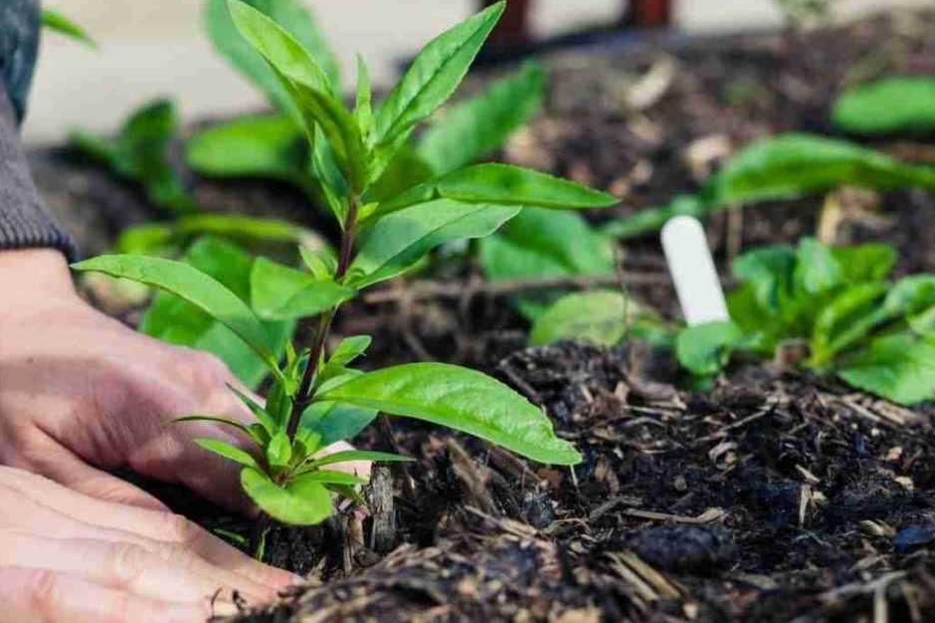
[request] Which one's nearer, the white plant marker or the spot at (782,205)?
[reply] The white plant marker
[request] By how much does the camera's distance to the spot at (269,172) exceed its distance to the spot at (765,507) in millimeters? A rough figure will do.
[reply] 507 mm
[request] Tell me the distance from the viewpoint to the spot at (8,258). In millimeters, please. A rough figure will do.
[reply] 1060 mm
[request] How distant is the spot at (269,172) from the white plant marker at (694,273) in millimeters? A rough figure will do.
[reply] 383 mm
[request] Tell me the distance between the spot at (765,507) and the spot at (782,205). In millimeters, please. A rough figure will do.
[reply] 483 mm
